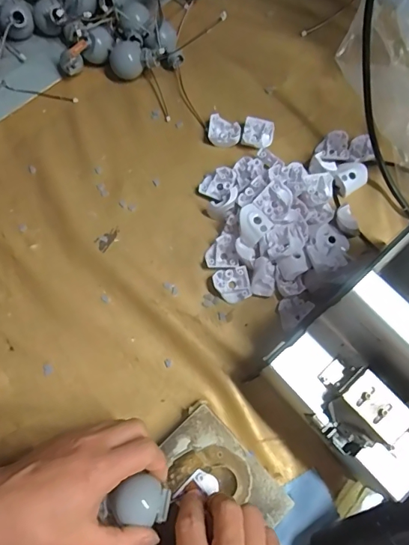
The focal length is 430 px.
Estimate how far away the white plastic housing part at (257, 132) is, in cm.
44.6
